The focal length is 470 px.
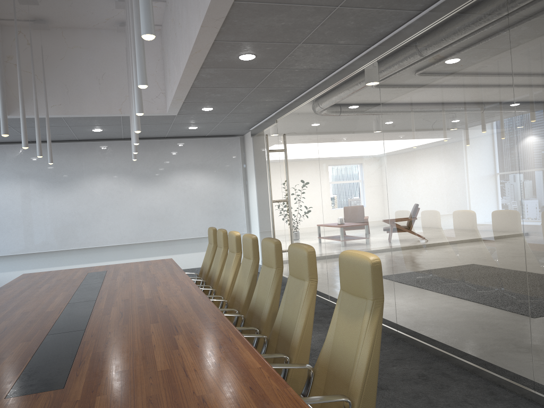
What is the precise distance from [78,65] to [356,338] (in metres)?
7.43

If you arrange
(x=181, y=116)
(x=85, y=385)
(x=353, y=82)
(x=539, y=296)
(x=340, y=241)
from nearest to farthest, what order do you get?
(x=85, y=385), (x=539, y=296), (x=353, y=82), (x=340, y=241), (x=181, y=116)

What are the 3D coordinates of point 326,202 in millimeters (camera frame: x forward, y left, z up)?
(7385, -854, 21)

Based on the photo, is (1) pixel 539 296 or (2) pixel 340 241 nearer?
(1) pixel 539 296

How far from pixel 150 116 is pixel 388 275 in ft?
17.8

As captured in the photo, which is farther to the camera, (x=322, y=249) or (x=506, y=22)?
(x=322, y=249)

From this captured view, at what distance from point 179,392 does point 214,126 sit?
347 inches

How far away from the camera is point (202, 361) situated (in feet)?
8.50

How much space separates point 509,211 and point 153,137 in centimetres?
923

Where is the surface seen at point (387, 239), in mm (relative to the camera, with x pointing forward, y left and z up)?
(5718, -1396, -429)

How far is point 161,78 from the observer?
339 inches

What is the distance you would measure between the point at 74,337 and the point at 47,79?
6165 mm

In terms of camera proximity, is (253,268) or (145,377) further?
(253,268)

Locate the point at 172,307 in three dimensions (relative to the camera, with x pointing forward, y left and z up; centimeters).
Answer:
(407, 86, -89)

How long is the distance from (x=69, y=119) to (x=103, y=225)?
3.23 m

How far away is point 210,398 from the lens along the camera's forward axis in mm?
2084

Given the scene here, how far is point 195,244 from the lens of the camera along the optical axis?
11927 millimetres

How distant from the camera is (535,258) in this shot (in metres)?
3.63

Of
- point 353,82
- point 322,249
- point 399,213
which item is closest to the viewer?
point 399,213

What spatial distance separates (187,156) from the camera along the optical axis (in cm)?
1170

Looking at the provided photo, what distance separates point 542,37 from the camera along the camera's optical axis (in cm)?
343

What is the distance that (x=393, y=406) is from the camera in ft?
12.6

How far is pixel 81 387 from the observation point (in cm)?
234
